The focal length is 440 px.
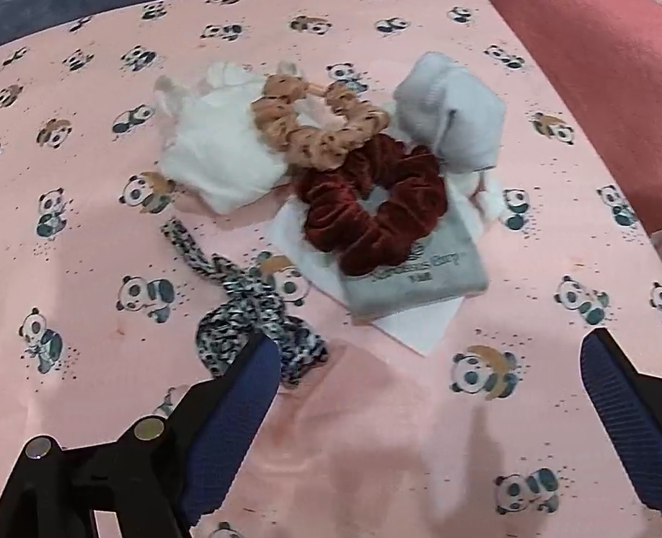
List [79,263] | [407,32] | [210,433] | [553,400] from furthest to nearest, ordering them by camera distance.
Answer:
[407,32]
[79,263]
[553,400]
[210,433]

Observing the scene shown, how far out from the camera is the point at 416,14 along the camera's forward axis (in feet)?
1.140

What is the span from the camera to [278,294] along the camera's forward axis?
20.6 cm

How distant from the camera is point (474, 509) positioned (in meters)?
0.178

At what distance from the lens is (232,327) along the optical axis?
0.195m

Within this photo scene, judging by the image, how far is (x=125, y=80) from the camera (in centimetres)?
29.5

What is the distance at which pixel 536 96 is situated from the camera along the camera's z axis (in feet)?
0.996

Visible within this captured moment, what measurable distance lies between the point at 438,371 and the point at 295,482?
0.288 ft

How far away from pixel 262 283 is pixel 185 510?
0.536 feet

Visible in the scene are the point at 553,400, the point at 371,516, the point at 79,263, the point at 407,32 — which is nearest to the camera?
the point at 371,516

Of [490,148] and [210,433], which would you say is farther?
[490,148]

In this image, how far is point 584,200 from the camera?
0.843ft

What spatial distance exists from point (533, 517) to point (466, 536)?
0.034 metres

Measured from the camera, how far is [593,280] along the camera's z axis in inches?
9.06

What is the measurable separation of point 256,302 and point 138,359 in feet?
0.238

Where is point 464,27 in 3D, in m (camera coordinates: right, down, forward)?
(0.113, -0.216, 0.342)

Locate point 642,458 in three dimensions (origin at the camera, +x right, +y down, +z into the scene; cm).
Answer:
(5.9, 4.1, 6.7)

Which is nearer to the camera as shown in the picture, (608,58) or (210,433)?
(210,433)

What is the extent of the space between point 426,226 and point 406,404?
0.085 m

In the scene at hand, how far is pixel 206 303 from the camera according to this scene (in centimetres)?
22.3

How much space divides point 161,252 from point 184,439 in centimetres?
17.1

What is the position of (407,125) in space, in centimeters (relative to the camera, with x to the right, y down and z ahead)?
(4.0, -7.8, 23.0)

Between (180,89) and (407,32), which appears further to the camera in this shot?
(407,32)
